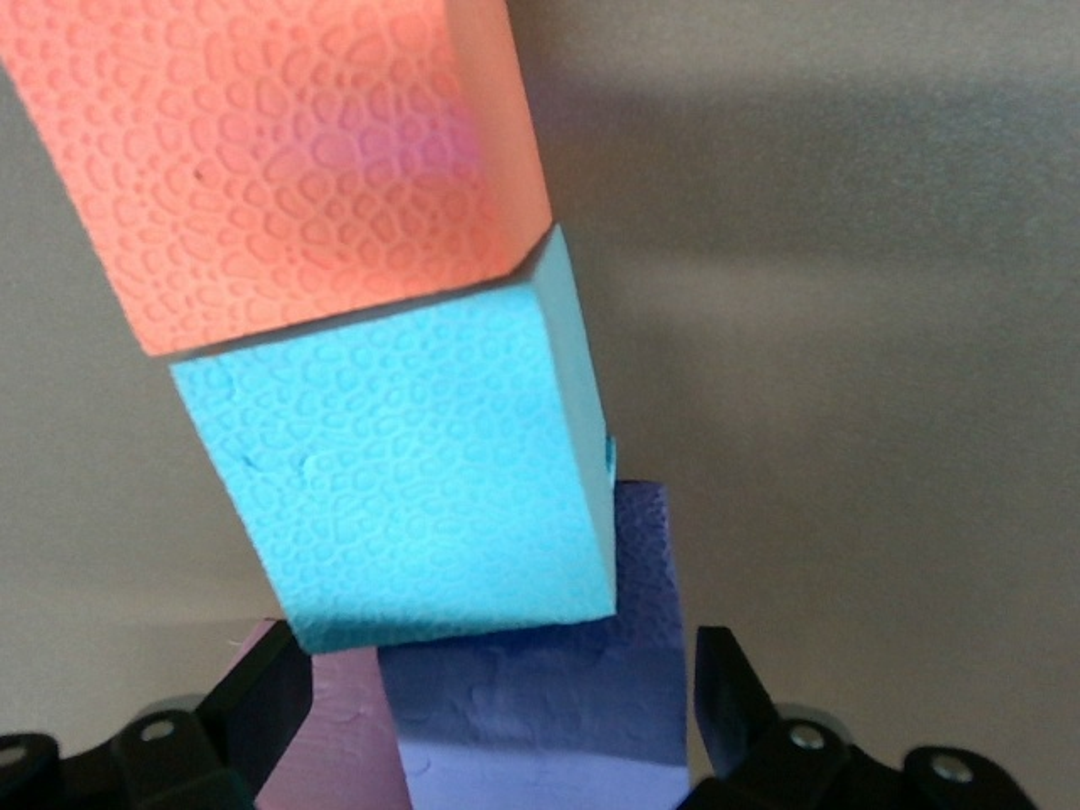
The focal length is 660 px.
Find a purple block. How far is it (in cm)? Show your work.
Location: (537, 718)
Edge pixels: (380, 654), (682, 645)
Size in the image = sqrt((682 - 380)^2 + (654 - 645)^2) = 302 px
Actual size: about 5.7 cm
Depth = focal length * actual size / size in the image = 660 * 5.7 / 302 = 12.5 cm
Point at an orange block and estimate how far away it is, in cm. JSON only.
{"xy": [275, 164], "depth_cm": 8.6}
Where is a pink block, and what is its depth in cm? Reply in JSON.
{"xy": [340, 763], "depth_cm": 16.0}
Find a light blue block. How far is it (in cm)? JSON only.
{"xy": [410, 459], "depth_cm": 10.2}
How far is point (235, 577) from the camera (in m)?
0.194
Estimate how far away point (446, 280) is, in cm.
9.0
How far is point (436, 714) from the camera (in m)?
0.126
